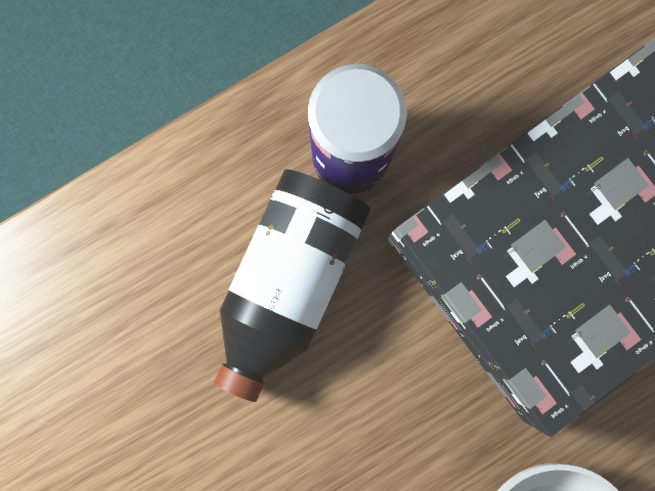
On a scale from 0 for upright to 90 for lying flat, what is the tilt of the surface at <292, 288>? 76 degrees
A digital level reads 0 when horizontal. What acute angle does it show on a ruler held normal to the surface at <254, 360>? 56 degrees
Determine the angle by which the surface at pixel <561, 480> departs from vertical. 52 degrees
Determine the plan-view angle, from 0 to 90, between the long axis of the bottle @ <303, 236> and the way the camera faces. 25 degrees
